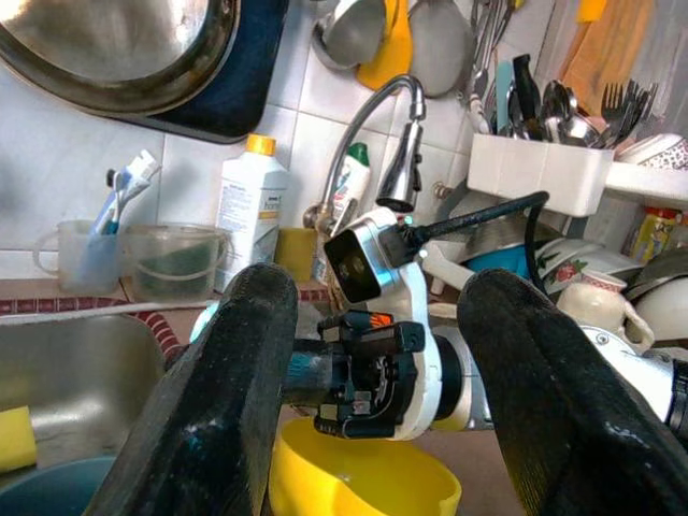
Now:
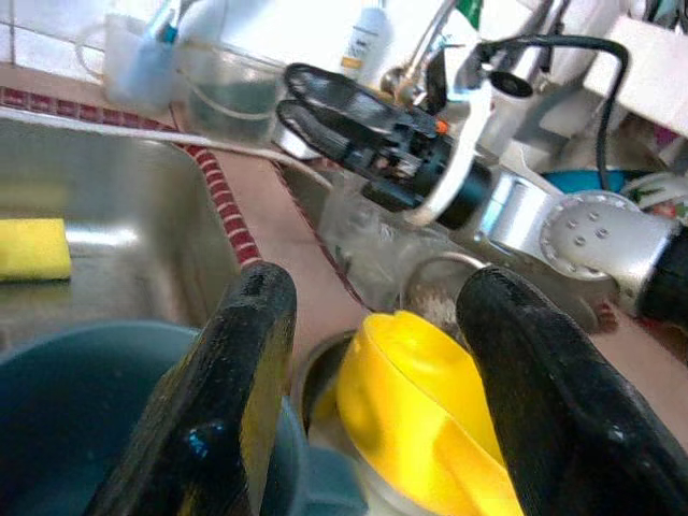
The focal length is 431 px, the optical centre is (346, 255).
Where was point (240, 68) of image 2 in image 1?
[175, 241]
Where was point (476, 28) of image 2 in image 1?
[366, 165]
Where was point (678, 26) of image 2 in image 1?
[515, 134]
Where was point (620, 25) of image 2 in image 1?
[477, 140]
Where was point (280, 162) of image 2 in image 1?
hidden
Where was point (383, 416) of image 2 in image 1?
[299, 494]
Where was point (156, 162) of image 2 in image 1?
[111, 334]
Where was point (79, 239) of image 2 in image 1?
[44, 422]
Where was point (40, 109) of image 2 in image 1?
[3, 312]
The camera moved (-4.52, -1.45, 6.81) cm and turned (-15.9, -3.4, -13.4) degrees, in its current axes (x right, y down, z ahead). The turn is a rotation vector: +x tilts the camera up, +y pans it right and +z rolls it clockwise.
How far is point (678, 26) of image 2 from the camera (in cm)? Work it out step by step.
In image 1: (515, 134)
Lens distortion: small
Without the rotation = (515, 134) rotated by (15.9, 3.4, 13.4) degrees = (609, 40)
Disparity in x = 609 − 678 = -69 px
Pixels from centre = 609 − 346 = 263 px
Depth = (focal length × move right − pixels from centre × move ahead) / disparity = (431 × (-4.52) − 263 × 6.81) / (-69) = (-1948.12 − 1791.03) / (-69) = -3739.15 / (-69) = 54.2 cm
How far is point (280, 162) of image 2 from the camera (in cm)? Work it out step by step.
In image 1: hidden, so can't triangulate
Estimated depth ≈ 51.3 cm
